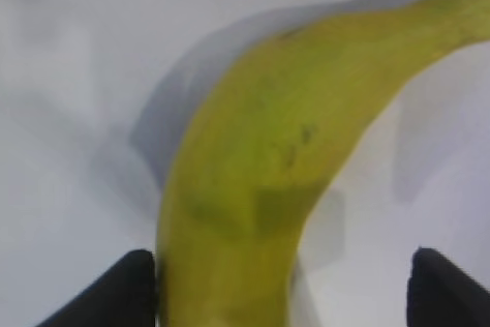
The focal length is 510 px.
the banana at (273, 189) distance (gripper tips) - 2.6 cm
